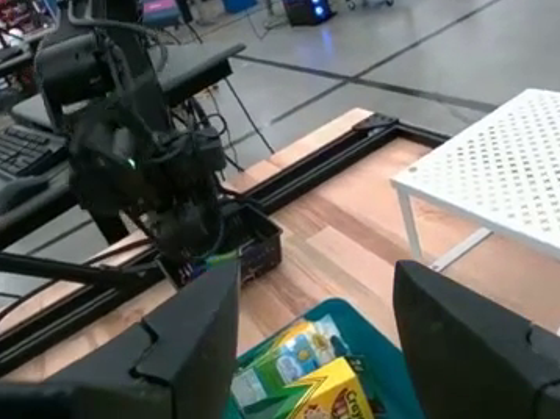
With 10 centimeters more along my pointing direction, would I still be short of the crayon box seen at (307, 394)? Yep.
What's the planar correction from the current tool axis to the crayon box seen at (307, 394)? Right 2.0 centimeters, down 24.4 centimeters.
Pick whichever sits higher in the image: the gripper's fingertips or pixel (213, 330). The gripper's fingertips.
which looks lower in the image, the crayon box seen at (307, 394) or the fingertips The crayon box seen at (307, 394).
